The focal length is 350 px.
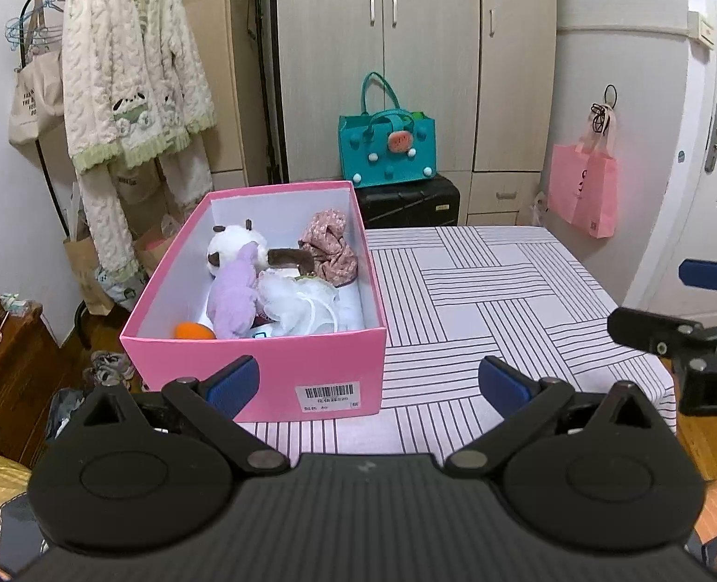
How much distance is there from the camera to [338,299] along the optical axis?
0.414m

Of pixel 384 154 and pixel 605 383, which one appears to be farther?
pixel 384 154

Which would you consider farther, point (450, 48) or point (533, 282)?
point (450, 48)

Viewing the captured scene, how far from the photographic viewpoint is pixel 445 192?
1.046 metres

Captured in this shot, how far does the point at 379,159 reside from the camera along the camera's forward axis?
990 millimetres

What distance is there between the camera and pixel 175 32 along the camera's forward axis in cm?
72.7

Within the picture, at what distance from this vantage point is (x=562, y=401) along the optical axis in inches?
3.20

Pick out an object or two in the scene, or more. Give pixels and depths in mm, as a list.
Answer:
- pink rectangular cardboard box (287, 363): 238 mm
- striped-cloth table (492, 289): 441 mm

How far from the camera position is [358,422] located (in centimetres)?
29.2

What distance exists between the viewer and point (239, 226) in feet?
1.408

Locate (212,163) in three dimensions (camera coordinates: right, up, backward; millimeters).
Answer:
(-563, 486, -1184)

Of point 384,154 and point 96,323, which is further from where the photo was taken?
point 96,323

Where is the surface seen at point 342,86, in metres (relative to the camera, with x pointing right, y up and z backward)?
(-0.056, 0.663, -0.983)

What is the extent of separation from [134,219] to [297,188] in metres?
1.162

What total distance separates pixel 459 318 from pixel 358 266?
0.136 metres

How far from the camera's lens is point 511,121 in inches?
44.11

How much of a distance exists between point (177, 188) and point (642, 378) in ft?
4.474

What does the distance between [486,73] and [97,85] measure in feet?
3.966
